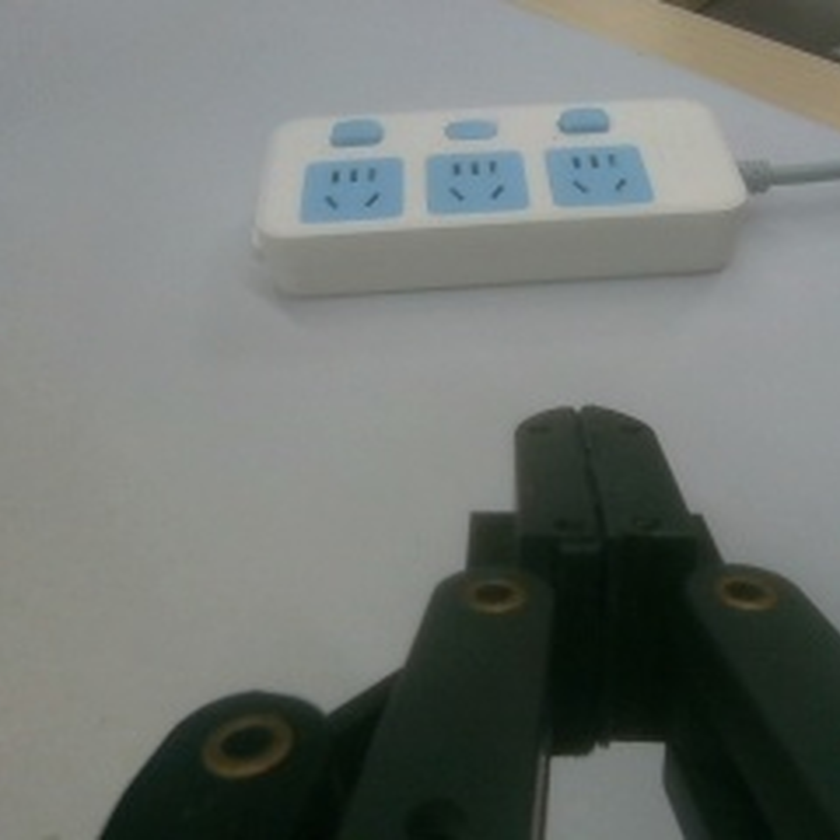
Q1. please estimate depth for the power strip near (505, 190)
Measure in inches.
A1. 10.1

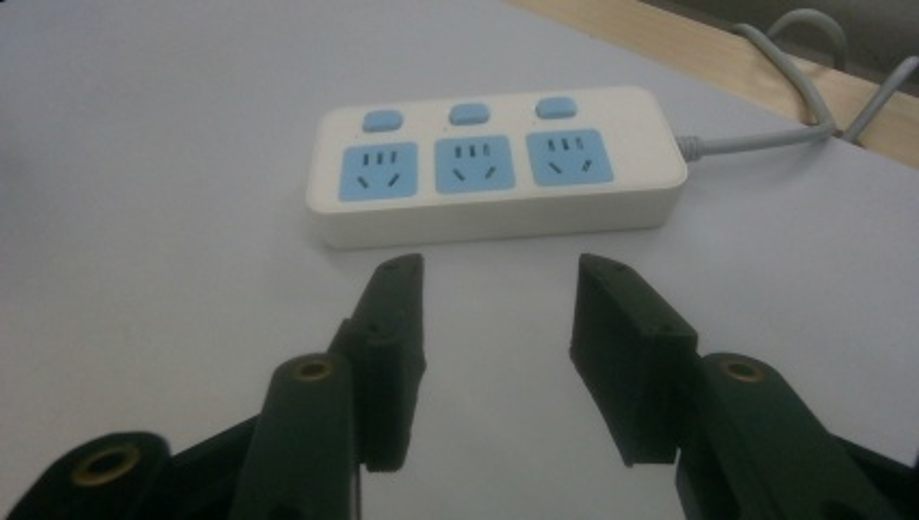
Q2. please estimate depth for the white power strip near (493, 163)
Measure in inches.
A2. 8.2

